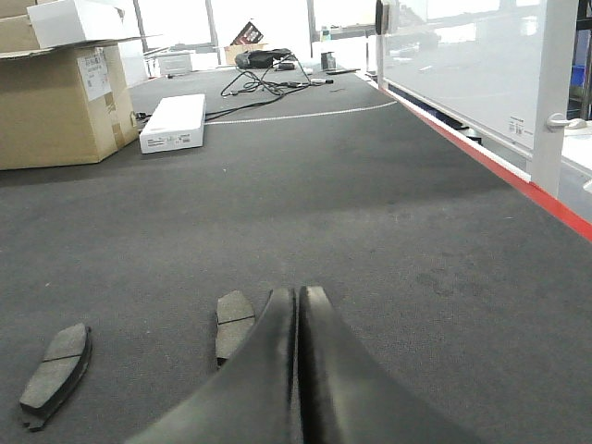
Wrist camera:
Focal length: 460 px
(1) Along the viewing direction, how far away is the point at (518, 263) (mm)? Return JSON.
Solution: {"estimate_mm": 480}
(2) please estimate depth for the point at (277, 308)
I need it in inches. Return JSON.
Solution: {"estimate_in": 4.2}
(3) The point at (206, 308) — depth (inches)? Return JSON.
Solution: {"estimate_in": 17.9}
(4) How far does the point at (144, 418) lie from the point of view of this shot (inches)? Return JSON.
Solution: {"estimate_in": 13.1}
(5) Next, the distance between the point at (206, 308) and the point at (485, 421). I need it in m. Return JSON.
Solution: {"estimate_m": 0.265}
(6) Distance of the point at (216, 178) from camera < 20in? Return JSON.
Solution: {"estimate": false}
